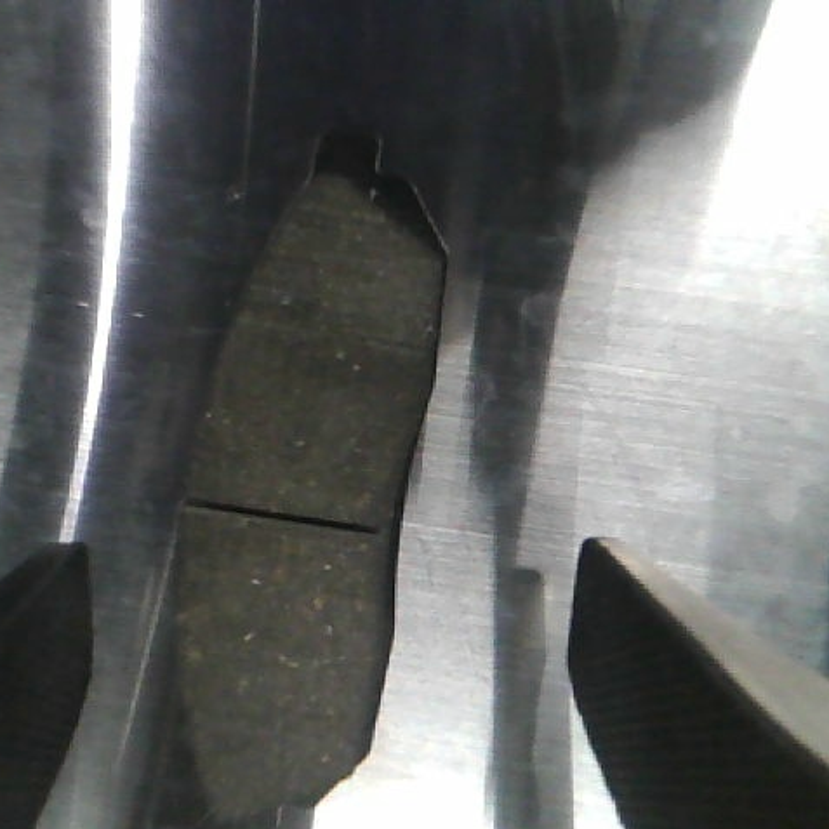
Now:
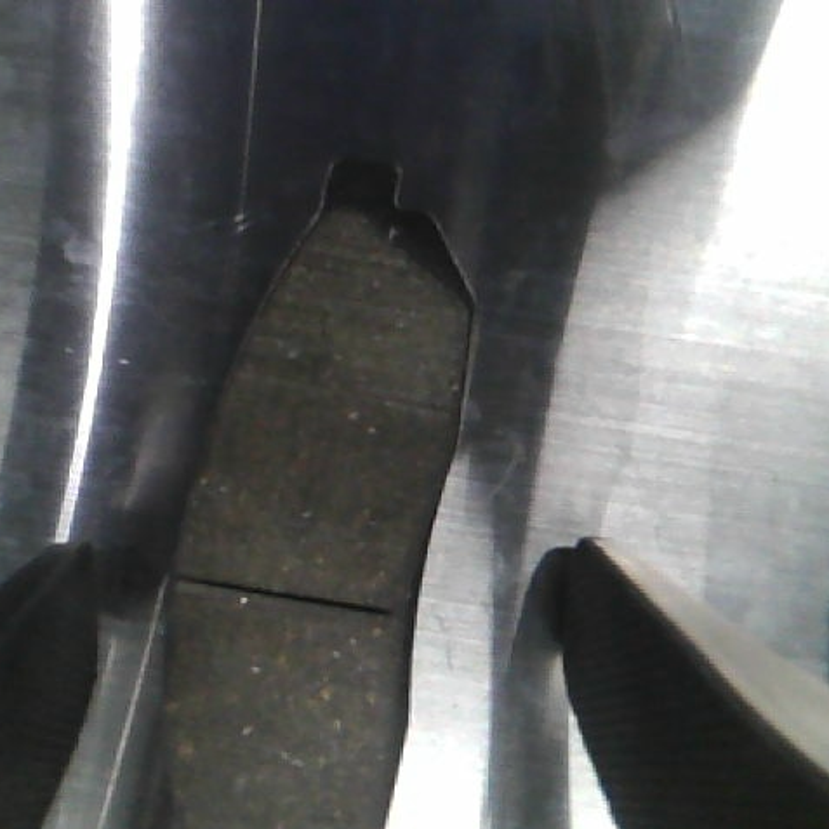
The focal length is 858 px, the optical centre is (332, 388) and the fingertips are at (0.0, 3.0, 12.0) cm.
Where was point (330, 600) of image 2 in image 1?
[321, 519]
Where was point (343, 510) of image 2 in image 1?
[331, 438]
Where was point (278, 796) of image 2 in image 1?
[277, 696]
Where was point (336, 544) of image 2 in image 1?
[326, 470]
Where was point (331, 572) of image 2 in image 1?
[322, 494]
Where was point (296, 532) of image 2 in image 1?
[290, 459]
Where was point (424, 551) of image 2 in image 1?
[406, 477]
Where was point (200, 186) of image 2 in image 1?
[204, 158]
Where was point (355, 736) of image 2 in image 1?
[345, 639]
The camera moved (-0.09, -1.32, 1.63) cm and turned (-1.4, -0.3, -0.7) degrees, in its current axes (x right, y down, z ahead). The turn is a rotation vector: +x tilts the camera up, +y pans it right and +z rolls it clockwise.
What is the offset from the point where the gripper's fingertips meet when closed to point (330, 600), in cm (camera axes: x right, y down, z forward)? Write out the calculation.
Match in image 1: (321, 519)
Lens distortion: small
With the camera's turn undone = (321, 519) rotated by (1.4, 0.3, 0.7) degrees = (324, 497)
Shift in y = 497 - 600 = -103 px
Pixels from centre = 497 - 388 = 109 px
Depth = (focal length * move down - pixels from centre * move ahead) / shift = (858 * (-1.32) - 109 * 1.63) / (-103) = (-1132.56 - 177.67) / (-103) = -1310.23 / (-103) = 12.7 cm
Right of the camera = (x - centre x) * depth / focal length = (330 - 332) * 12.7 / 858 = 0.0 cm
Down from the camera = (y - centre y) * depth / focal length = (600 - 388) * 12.7 / 858 = 3.1 cm
Offset = (right, down, depth) - fingertips = (0.0, 3.1, 12.7) - (0.0, 3.0, 12.0) = (0.0, 0.1, 0.7) cm
If I closed now, would that point be between the fingertips? maybe
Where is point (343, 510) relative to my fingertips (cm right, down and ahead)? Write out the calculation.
Match in image 1: (331, 438)
Lens distortion: small
With the camera's turn undone = (331, 438) rotated by (1.4, 0.3, 0.7) degrees = (335, 417)
Shift in y = 417 - 510 = -93 px
Pixels from centre = 417 - 388 = 29 px
Depth = (focal length * move down - pixels from centre * move ahead) / shift = (858 * (-1.32) - 29 * 1.63) / (-93) = (-1132.56 - 47.27) / (-93) = -1179.83 / (-93) = 12.7 cm
Right of the camera = (x - centre x) * depth / focal length = (343 - 332) * 12.7 / 858 = 0.2 cm
Down from the camera = (y - centre y) * depth / focal length = (510 - 388) * 12.7 / 858 = 1.8 cm
Offset = (right, down, depth) - fingertips = (0.2, 1.8, 12.7) - (0.0, 3.0, 12.0) = (0.2, -1.2, 0.7) cm
If I closed now, would that point be between the fingertips? maybe
